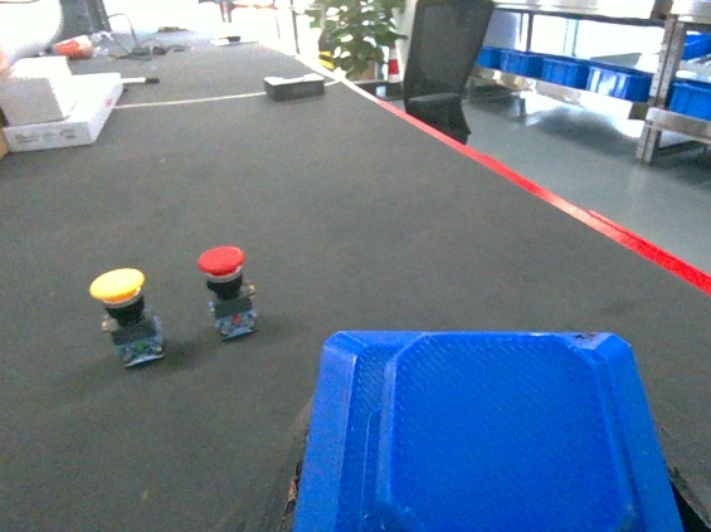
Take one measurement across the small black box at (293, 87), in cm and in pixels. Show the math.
True size ≈ 14.8 cm
Endpoints: (265, 90), (324, 85)
Apparent size = √((324 − 265)² + (90 − 85)²) = 59 px
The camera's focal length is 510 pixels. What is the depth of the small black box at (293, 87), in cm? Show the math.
Depth = focal length × true size ÷ apparent size = 510 × 14.8 ÷ 59 = 127.9 cm
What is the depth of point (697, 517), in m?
0.065
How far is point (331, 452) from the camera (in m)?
0.065
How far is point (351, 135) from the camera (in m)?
1.021
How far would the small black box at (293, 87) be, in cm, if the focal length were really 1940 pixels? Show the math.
Depth = focal length × true size ÷ apparent size = 1940 × 14.8 ÷ 59 = 486.6 cm
